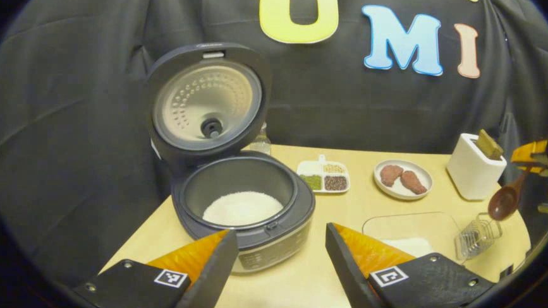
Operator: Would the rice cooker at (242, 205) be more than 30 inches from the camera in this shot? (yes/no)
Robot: No.
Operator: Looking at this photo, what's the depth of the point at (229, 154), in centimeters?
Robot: 46.1 centimeters.
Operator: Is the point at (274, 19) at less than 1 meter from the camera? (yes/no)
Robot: Yes.
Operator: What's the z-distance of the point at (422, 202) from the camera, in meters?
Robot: 0.482 meters.
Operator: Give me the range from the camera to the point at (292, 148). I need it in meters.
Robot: 0.843 meters.
